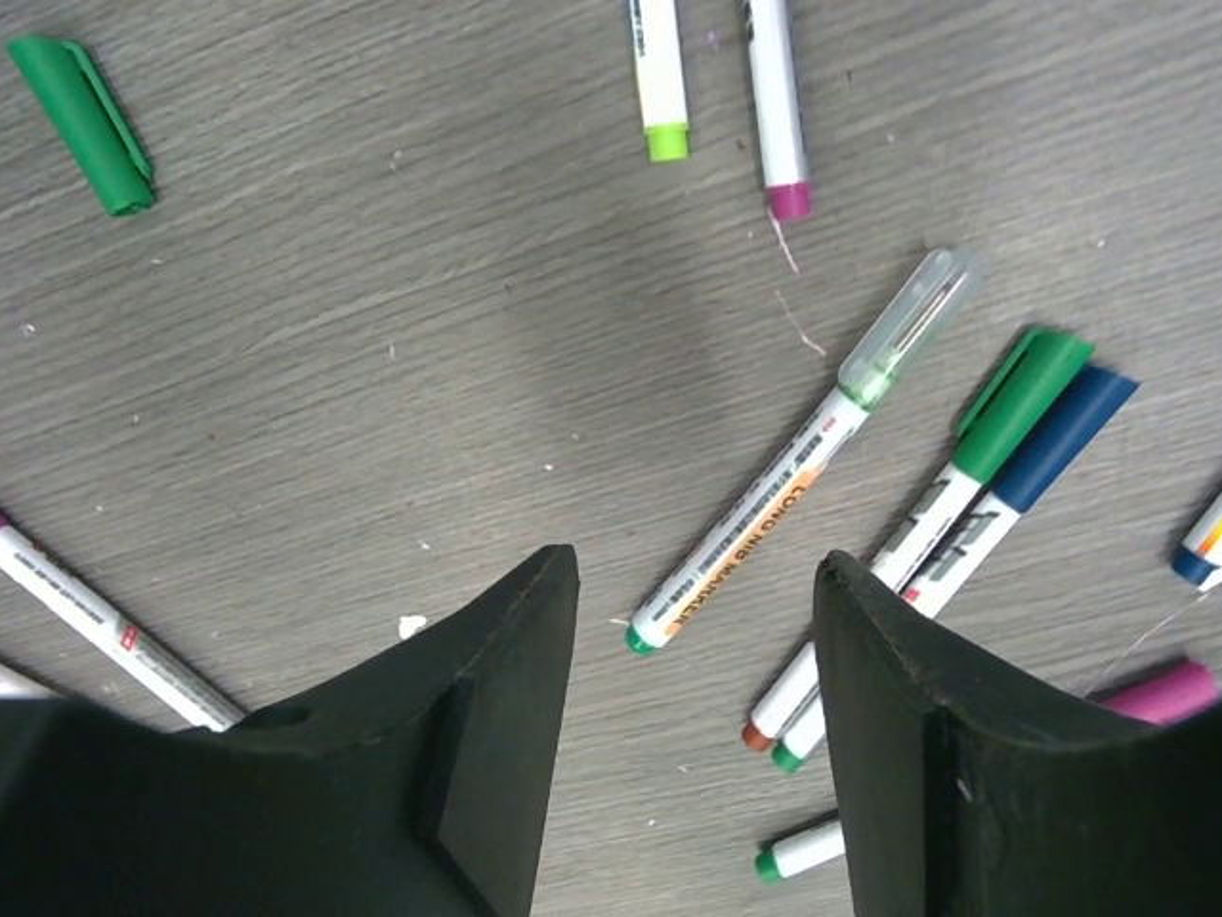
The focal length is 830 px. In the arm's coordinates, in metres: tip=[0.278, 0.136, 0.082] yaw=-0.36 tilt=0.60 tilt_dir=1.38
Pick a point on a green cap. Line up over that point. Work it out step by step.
Green cap: pixel (56, 65)
Spot straight below the gripper: (724, 460)
Offset right in the picture ≈ -0.158 m
Offset up in the picture ≈ 0.096 m
Picture right, in the arm's axes = (cos(yaw), sin(yaw)) = (cos(-0.36), sin(-0.36)) = (0.936, -0.352)
Picture up, in the arm's axes = (-sin(yaw), cos(yaw)) = (0.352, 0.936)
Move = offset right × picture right + offset up × picture up = -0.158 × (0.936, -0.352) + 0.096 × (0.352, 0.936) = (-0.114, 0.145) m
New position = tip + move = (0.278, 0.136) + (-0.114, 0.145) = (0.164, 0.281) m
Length of the move = √((-0.114)² + 0.145²) = 0.184 m
Lined up before moving (within 0.02 m)? 0.184 ≥ 0.02, so no
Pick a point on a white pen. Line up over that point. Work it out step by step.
White pen: pixel (657, 39)
Spot straight below the gripper: (724, 460)
Offset right in the picture ≈ -0.014 m
Offset up in the picture ≈ 0.099 m
Picture right, in the arm's axes = (cos(yaw), sin(yaw)) = (cos(-0.36), sin(-0.36)) = (0.936, -0.352)
Picture up, in the arm's axes = (-sin(yaw), cos(yaw)) = (0.352, 0.936)
Move = offset right × picture right + offset up × picture up = -0.014 × (0.936, -0.352) + 0.099 × (0.352, 0.936) = (0.022, 0.098) m
New position = tip + move = (0.278, 0.136) + (0.022, 0.098) = (0.300, 0.234) m
Length of the move = √(0.022² + 0.098²) = 0.100 m
Lined up before moving (within 0.02 m)? 0.100 ≥ 0.02, so no
